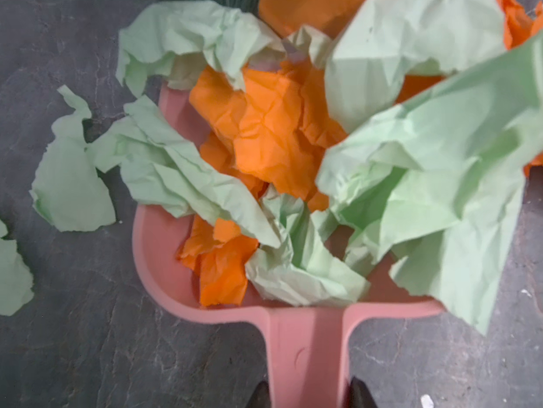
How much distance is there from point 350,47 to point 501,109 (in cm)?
4.7

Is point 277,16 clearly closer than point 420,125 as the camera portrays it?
No

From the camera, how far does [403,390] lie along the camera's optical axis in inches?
4.93

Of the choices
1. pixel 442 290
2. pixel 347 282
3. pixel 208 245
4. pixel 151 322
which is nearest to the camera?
pixel 442 290

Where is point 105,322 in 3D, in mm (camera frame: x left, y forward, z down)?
(82, 157, 56)

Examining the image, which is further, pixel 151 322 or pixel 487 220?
pixel 151 322

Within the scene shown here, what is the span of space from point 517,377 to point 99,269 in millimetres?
213

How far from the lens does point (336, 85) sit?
0.096 meters

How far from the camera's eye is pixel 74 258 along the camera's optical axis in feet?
0.551

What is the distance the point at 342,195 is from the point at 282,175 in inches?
1.53

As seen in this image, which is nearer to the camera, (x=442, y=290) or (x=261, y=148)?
(x=442, y=290)

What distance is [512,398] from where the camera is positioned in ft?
0.382

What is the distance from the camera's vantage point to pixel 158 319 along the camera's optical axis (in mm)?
153

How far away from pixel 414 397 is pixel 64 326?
17.5 centimetres

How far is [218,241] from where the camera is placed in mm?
120

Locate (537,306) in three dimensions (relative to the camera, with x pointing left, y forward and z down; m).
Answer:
(-0.130, 0.124, 0.047)

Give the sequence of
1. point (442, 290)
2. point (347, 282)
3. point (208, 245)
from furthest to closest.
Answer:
point (208, 245) > point (347, 282) > point (442, 290)

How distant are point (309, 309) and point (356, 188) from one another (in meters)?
0.041

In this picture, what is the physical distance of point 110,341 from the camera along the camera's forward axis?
0.154 m

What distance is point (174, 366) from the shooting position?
14.6 cm

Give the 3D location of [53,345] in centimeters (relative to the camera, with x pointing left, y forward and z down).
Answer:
(10.7, 15.8, 6.6)

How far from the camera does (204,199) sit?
11.7 centimetres

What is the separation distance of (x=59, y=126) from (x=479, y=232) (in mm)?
215
